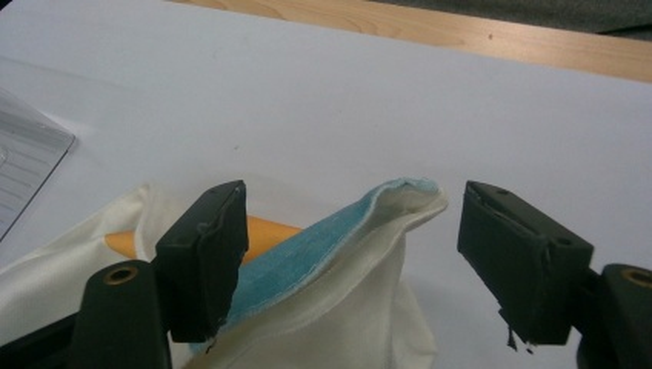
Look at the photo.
Depth of the spot at pixel (x=489, y=231) from the viewer? Reply in plain English. Answer: Roughly 8.3 centimetres from the viewpoint.
Depth of the spot at pixel (x=122, y=279) from the viewer? Reply in plain English. Answer: Roughly 6.6 centimetres from the viewpoint.
Depth of the spot at pixel (x=558, y=220) from the viewer? Reply in plain English. Answer: Roughly 19.5 centimetres from the viewpoint.
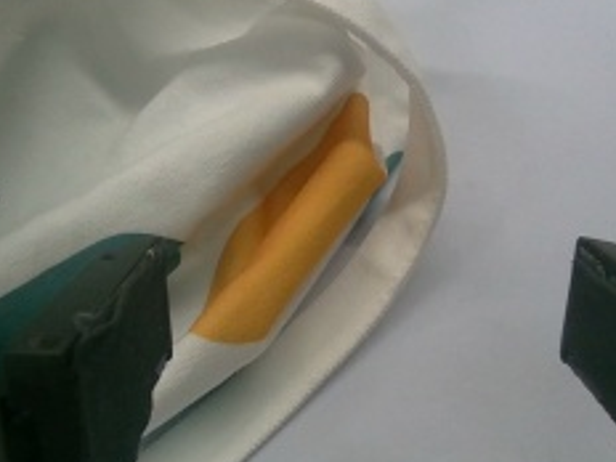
Depth of the spot at pixel (x=609, y=301) from the viewer? Reply in plain English. Answer: Roughly 8.2 centimetres from the viewpoint.
Depth of the spot at pixel (x=582, y=49) from the viewer? Reply in plain English. Answer: Roughly 25.9 centimetres from the viewpoint.
Depth of the spot at pixel (x=65, y=418) from the viewer? Reply in plain English. Answer: Roughly 6.6 centimetres from the viewpoint.
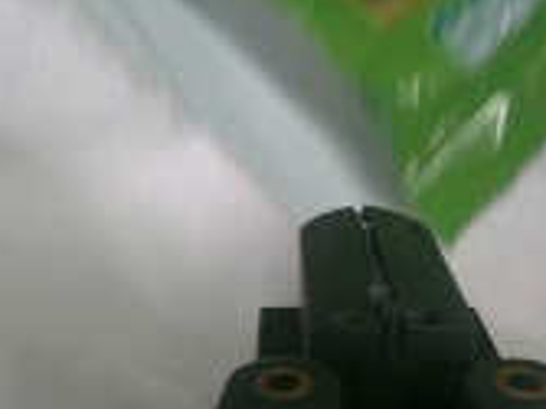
Depth of the spot at pixel (x=446, y=93) from the viewer? Reply in plain English. Answer: Roughly 12.7 centimetres from the viewpoint.
Depth of the spot at pixel (x=191, y=8) from the viewer? Reply in plain English. Answer: Roughly 15.2 centimetres from the viewpoint.
Depth of the spot at pixel (x=508, y=73) from the viewer? Reply in plain English. Answer: Roughly 13.1 centimetres from the viewpoint.
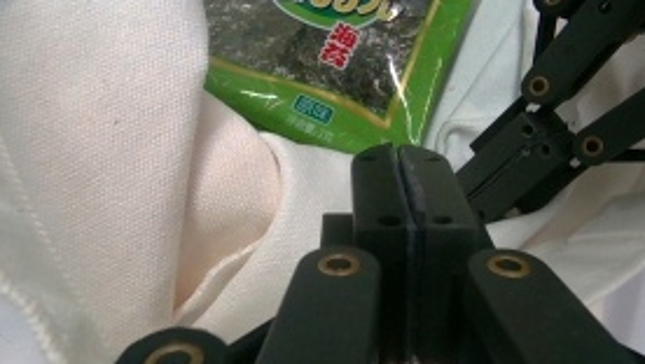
Depth of the spot at pixel (x=449, y=204) from the viewer? Reply in plain English. Answer: Roughly 8.8 centimetres from the viewpoint.
Depth of the spot at pixel (x=167, y=232) from the viewer? Reply in plain English. Answer: Roughly 11.6 centimetres from the viewpoint.
Depth of the spot at pixel (x=143, y=271) from the viewer? Reply in plain English. Answer: Roughly 11.3 centimetres from the viewpoint.
